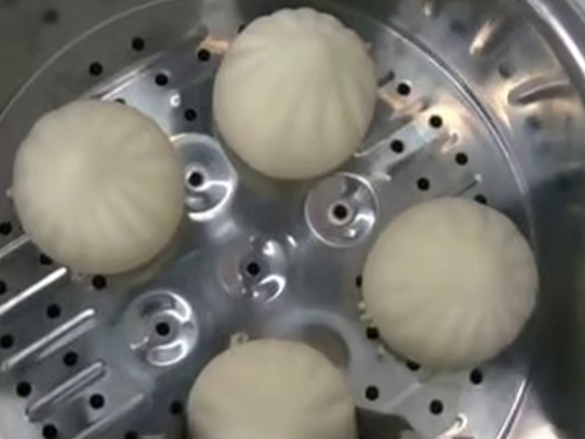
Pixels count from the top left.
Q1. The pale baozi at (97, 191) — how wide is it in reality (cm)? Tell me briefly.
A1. Roughly 6.9 centimetres.

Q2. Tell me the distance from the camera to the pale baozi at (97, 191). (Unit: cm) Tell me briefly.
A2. About 21.0 centimetres from the camera.

